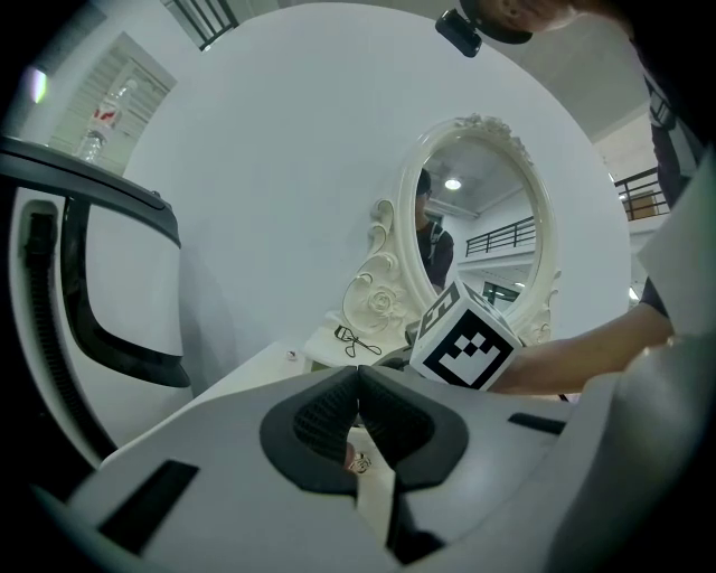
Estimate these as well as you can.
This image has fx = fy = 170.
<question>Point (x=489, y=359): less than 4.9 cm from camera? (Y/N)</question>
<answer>N.</answer>
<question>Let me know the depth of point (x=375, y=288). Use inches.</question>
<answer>Approximately 15.0 in.</answer>
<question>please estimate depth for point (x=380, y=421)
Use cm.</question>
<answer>I'd say 7.9 cm.</answer>
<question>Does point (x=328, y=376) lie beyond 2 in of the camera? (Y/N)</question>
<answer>Y.</answer>
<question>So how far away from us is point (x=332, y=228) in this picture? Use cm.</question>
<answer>Approximately 41.1 cm.</answer>
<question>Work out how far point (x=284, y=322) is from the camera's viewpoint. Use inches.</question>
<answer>Approximately 17.1 in.</answer>
